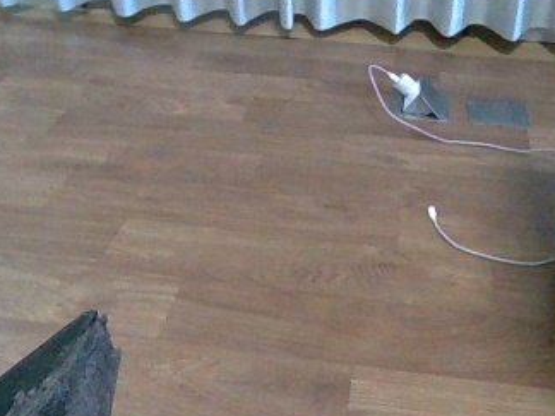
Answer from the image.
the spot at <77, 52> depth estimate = 1616 mm
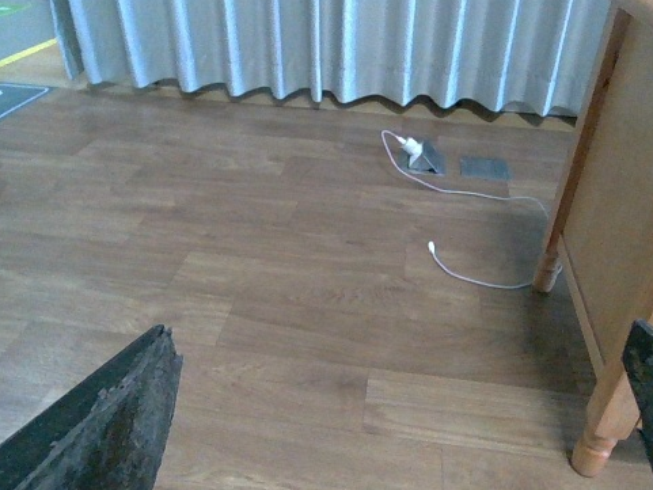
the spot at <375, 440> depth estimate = 724 mm
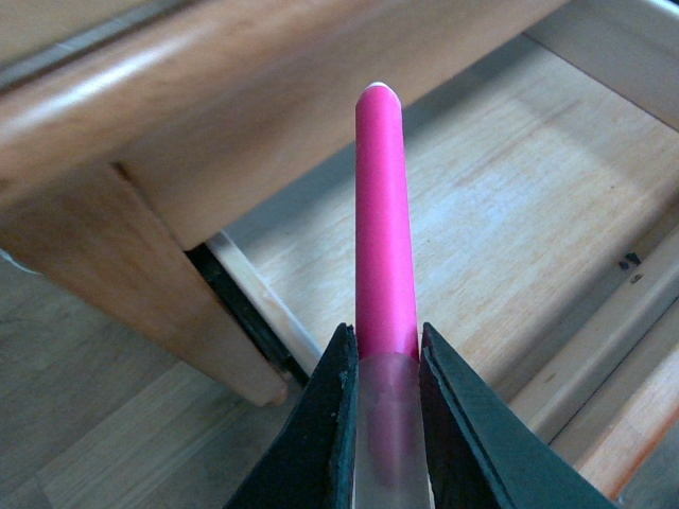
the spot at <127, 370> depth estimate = 587 mm
